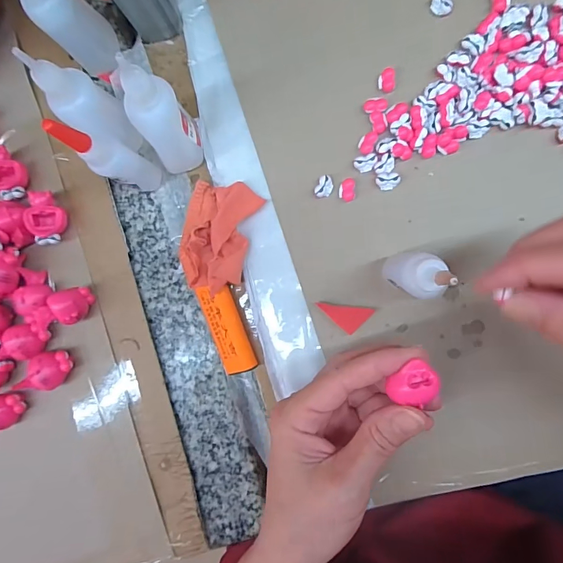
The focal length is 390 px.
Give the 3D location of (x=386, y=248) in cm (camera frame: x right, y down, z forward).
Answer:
(6.9, -2.2, 25.7)

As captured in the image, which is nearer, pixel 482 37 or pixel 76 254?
pixel 482 37

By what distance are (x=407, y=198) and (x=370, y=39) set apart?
0.109 m

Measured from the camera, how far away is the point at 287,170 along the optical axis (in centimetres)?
26.4

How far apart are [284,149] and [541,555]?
1.074ft

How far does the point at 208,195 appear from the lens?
0.878ft

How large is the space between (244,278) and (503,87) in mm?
196

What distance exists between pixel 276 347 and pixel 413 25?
230 millimetres

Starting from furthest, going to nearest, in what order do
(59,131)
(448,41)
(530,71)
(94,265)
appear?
(94,265)
(448,41)
(530,71)
(59,131)

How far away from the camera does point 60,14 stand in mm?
241

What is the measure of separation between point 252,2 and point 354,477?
11.86 inches

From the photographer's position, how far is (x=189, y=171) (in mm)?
278

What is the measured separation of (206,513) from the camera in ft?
0.895

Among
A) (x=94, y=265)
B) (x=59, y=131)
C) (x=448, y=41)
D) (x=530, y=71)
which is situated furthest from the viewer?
(x=94, y=265)

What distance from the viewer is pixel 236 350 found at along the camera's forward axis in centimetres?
26.3

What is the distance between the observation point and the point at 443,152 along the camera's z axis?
246mm

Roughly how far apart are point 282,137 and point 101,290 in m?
0.166

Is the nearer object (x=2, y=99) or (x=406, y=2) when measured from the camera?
(x=406, y=2)

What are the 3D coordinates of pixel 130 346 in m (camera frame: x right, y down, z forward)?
(-0.107, 0.046, 0.278)

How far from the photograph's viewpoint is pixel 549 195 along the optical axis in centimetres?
24.4

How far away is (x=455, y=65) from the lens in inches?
9.74

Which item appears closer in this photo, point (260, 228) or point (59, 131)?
point (59, 131)

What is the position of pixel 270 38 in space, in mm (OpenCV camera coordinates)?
(-7, -166, 269)
